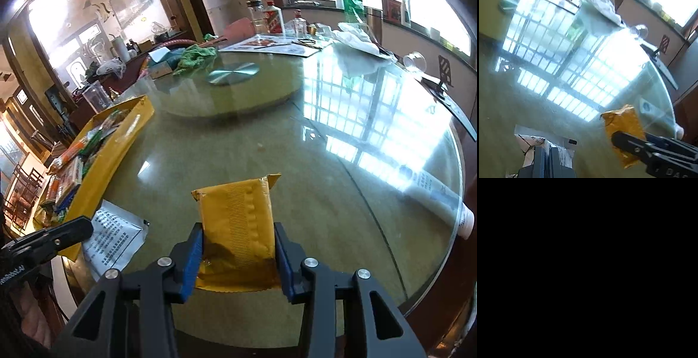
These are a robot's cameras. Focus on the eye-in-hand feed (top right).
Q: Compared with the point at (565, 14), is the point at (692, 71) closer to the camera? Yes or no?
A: No
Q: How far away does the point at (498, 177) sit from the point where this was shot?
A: 0.158 m
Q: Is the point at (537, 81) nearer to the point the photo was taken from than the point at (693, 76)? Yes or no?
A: Yes
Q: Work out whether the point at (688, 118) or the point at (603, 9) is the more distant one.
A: The point at (688, 118)
